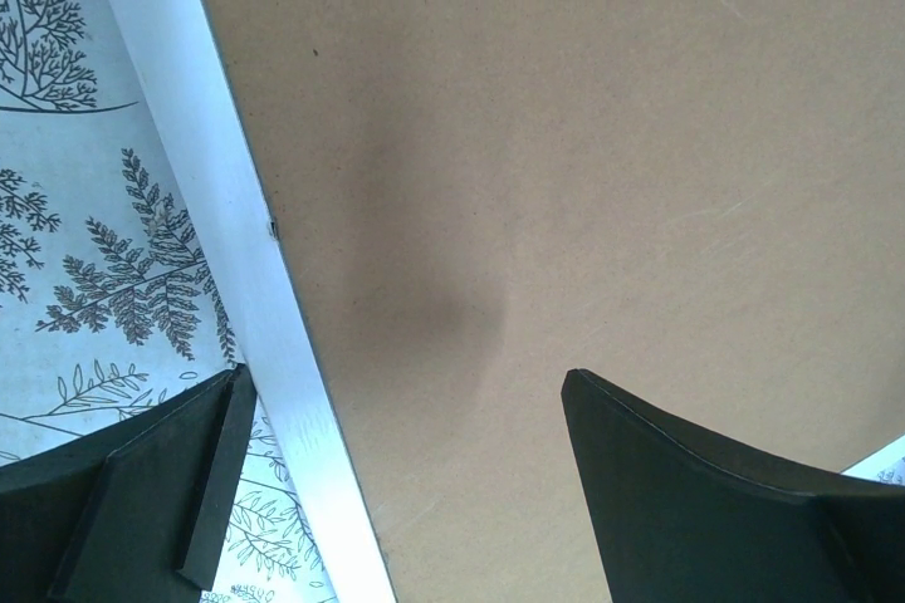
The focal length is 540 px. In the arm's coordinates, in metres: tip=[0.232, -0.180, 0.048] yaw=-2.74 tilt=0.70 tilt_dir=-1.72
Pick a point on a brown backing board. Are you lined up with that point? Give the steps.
Brown backing board: pixel (611, 187)
Going straight down, the gripper lands at: (377, 346)
Offset right in the picture ≈ 0.087 m
Offset up in the picture ≈ 0.047 m
Picture right, in the arm's axes = (cos(yaw), sin(yaw)) = (cos(-2.74), sin(-2.74)) = (-0.920, -0.391)
Picture up, in the arm's axes = (-sin(yaw), cos(yaw)) = (0.391, -0.920)
Move = offset right · picture right + offset up · picture up = 0.087 · (-0.920, -0.391) + 0.047 · (0.391, -0.920) = (-0.062, -0.077) m
New position = tip + move = (0.232, -0.180) + (-0.062, -0.077) = (0.170, -0.257) m
Distance to move = √((-0.062)² + (-0.077)²) = 0.099 m
Lined up (within 0.02 m)? 0.099 ≥ 0.02, so no
